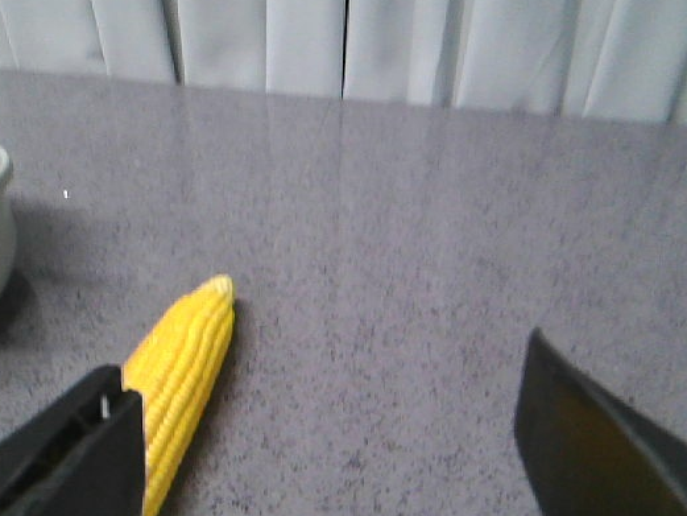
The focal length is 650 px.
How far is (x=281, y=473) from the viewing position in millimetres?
341

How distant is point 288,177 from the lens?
0.589 metres

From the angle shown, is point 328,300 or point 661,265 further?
point 661,265

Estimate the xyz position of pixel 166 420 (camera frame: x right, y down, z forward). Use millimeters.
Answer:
(-85, 78, 314)

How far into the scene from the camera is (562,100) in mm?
724

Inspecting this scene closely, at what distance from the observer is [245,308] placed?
44.2cm

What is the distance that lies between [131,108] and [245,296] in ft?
1.142

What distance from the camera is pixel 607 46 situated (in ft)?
2.227

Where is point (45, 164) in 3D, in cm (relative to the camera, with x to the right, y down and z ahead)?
(-27.4, -8.6, 58.6)

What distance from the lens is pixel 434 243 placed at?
514 millimetres

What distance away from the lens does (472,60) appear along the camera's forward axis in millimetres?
701

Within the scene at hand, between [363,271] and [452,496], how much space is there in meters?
0.185

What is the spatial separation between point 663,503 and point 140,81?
0.775 meters

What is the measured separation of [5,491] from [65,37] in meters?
0.781

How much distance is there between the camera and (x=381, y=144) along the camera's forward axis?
0.652 m

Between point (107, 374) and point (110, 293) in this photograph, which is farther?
point (110, 293)

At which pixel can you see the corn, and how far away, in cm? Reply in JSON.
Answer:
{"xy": [179, 370], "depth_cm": 33.6}

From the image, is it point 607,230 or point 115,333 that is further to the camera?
point 607,230
